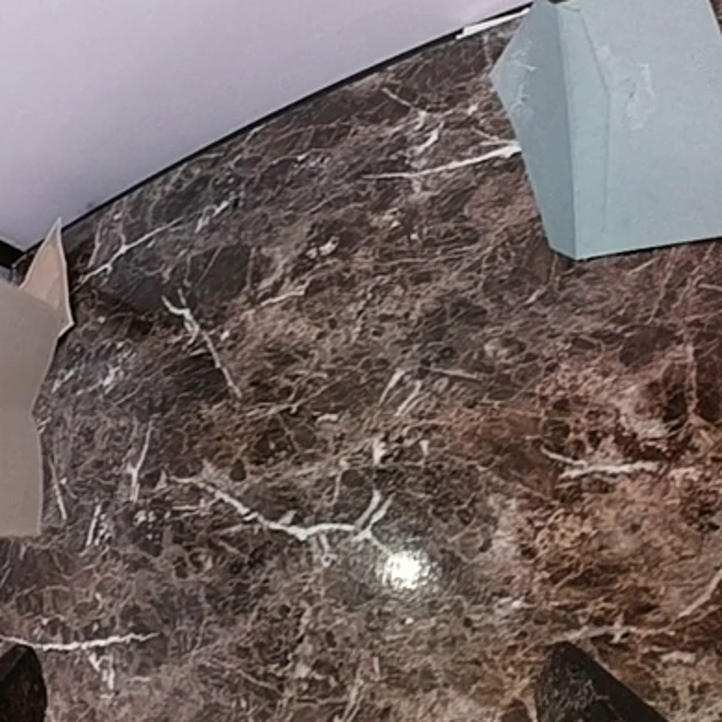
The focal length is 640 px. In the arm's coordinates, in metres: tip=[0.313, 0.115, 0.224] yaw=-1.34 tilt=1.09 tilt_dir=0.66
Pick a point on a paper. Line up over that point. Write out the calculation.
Paper: pixel (613, 78)
Going straight down, the gripper lands at: (598, 656)
Offset right in the picture ≈ 0.091 m
Offset up in the picture ≈ 0.314 m
Picture right, in the arm's axes = (cos(yaw), sin(yaw)) = (cos(-1.34), sin(-1.34)) = (0.229, -0.973)
Picture up, in the arm's axes = (-sin(yaw), cos(yaw)) = (0.973, 0.229)
Move = offset right × picture right + offset up × picture up = 0.091 × (0.229, -0.973) + 0.314 × (0.973, 0.229) = (0.326, -0.017) m
Goal = tip + move = (0.313, 0.115) + (0.326, -0.017) = (0.639, 0.098) m
Distance to move = √(0.326² + (-0.017)²) = 0.326 m
Lined up to begin with (within 0.02 m)? 0.326 ≥ 0.02, so no
